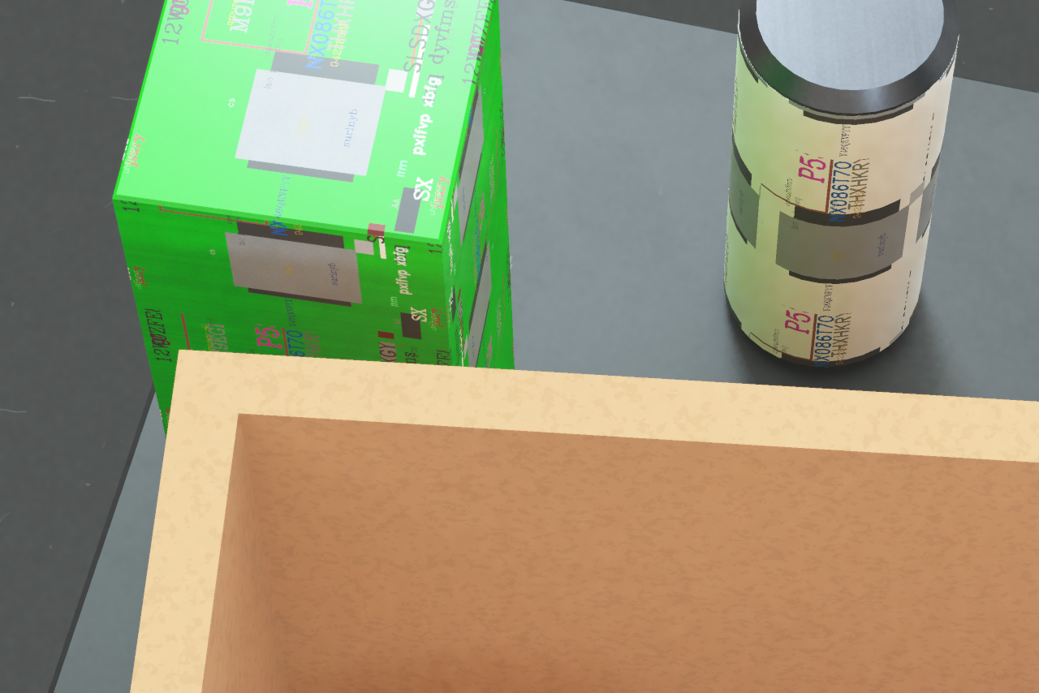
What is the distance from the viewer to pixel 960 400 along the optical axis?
728mm

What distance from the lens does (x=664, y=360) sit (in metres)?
0.984

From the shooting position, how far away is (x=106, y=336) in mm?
2019

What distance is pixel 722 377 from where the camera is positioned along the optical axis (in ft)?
3.220

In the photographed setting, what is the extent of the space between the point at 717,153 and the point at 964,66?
1.102 meters

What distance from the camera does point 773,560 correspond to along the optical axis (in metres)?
0.769

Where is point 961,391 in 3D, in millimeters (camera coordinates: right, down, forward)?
(118, 12, 978)

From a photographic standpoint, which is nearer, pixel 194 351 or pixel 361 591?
pixel 194 351

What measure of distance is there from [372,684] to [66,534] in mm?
1138

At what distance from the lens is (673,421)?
0.727 metres

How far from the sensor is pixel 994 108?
1021 millimetres

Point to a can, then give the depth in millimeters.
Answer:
(834, 171), 891 millimeters

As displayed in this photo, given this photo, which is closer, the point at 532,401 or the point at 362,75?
the point at 532,401

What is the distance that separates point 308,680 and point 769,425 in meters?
0.165

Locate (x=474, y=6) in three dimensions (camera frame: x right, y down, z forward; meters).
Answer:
(-0.010, -0.074, 0.791)

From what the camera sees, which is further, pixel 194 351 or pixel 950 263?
pixel 950 263

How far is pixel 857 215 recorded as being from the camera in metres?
0.909
